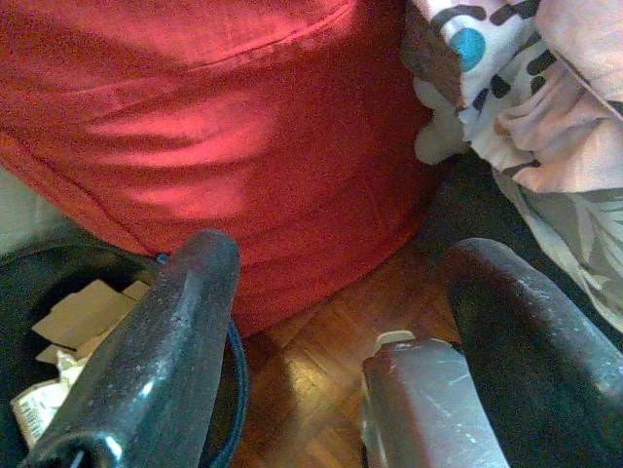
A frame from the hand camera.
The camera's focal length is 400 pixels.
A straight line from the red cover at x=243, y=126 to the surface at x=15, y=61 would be 14.4 centimetres long.
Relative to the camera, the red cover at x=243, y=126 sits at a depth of 28.8 centimetres.
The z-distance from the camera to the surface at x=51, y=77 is 17.8 centimetres.
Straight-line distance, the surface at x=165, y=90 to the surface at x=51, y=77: 5.6 centimetres.
